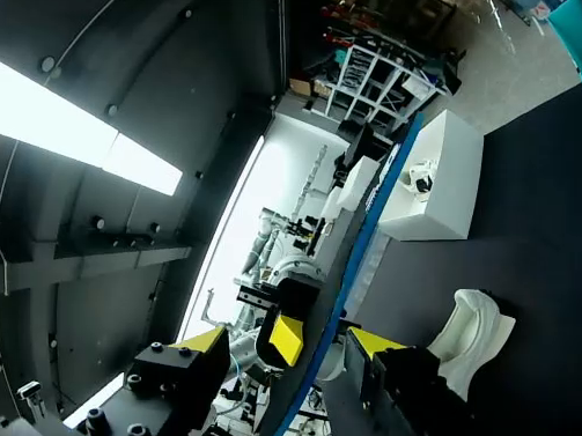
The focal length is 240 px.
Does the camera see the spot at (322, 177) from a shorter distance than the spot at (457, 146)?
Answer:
no
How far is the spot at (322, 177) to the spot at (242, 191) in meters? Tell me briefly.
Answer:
Straight line: 1.7 m.
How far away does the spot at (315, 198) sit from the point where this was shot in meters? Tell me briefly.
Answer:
Approximately 4.3 m.
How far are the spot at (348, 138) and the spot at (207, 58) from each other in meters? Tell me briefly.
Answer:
3.0 m or so.
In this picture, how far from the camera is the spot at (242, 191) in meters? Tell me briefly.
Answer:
Close to 5.0 m.
